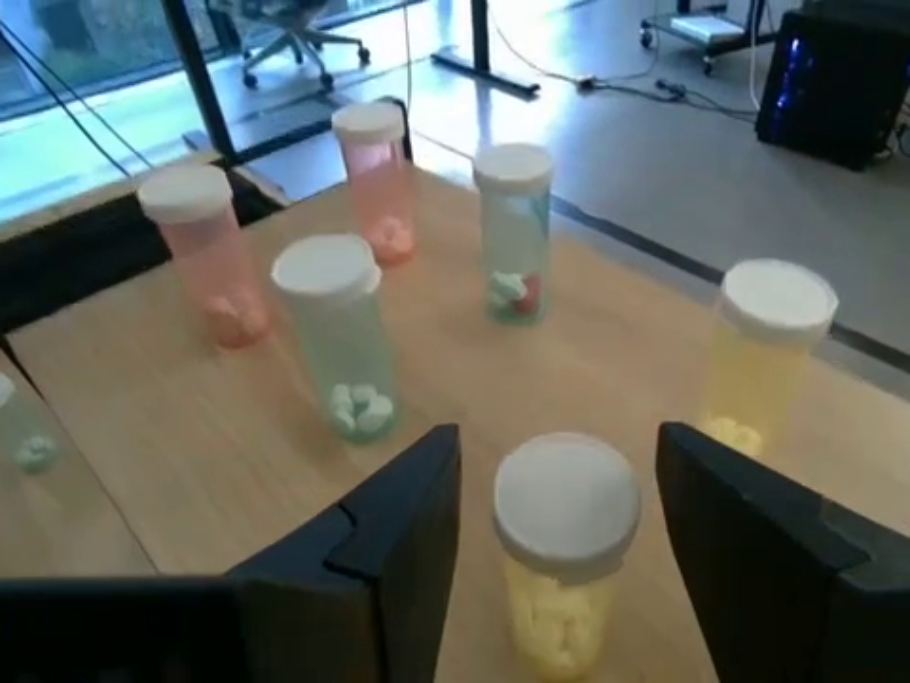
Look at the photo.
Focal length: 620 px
how far left or right do the fingers have to go to be in line with the yellow bottle located at (x=564, y=551)
0.2 cm to the left
How much up or down, in gripper terms, separates the jaws' aim from the yellow bottle located at (x=564, y=551)?
1.2 cm down
